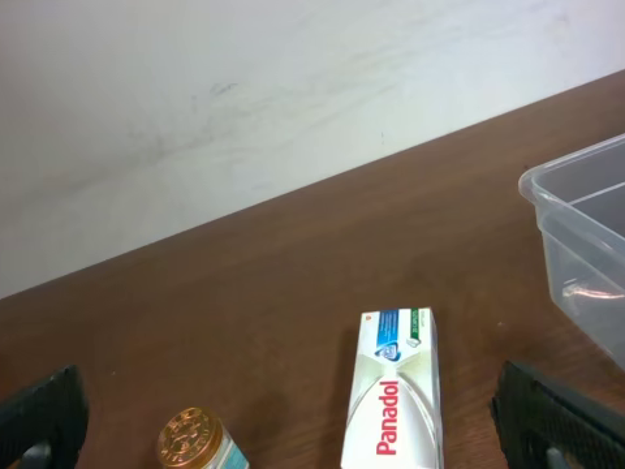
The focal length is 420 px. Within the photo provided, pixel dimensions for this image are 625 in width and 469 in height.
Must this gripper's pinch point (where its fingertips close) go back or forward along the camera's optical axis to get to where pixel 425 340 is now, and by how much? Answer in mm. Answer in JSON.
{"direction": "forward", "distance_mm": 189}

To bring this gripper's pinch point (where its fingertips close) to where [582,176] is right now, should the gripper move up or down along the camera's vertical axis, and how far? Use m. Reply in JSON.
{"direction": "up", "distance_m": 0.072}

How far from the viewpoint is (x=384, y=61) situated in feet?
1.86

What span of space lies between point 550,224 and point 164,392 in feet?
1.04

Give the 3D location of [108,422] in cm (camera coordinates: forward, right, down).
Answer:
(34.6, -17.2, 15.9)

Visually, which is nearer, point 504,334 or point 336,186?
point 504,334

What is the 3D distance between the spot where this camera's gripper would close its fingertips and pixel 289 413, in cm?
22.3

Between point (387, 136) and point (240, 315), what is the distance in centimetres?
34.6

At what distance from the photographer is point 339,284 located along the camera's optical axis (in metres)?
0.41

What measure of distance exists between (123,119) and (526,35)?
1.818ft

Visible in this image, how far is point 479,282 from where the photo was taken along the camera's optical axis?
350 mm

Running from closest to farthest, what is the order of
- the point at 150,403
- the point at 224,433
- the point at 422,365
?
1. the point at 224,433
2. the point at 422,365
3. the point at 150,403

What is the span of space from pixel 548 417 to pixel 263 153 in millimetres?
556

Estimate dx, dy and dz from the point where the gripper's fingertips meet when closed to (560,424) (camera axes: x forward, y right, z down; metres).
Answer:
(-0.021, 0.048, -0.001)

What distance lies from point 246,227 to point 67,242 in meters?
0.29

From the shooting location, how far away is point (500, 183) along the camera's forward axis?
0.47 metres

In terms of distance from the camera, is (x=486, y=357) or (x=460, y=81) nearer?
(x=486, y=357)

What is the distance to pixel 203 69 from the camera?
0.54m

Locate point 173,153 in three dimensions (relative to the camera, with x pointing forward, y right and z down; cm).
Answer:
(58.4, -19.5, -11.4)

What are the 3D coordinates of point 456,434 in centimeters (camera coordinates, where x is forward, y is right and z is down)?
(25.0, 8.4, 11.7)

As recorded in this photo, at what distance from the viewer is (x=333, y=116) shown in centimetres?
59.1

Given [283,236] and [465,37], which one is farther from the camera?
[465,37]

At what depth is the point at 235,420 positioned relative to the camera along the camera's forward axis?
0.31 m

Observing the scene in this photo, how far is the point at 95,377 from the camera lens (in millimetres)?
402

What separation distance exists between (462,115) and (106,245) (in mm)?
562

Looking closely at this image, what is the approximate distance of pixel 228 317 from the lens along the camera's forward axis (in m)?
0.42

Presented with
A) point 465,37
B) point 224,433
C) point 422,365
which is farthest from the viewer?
point 465,37
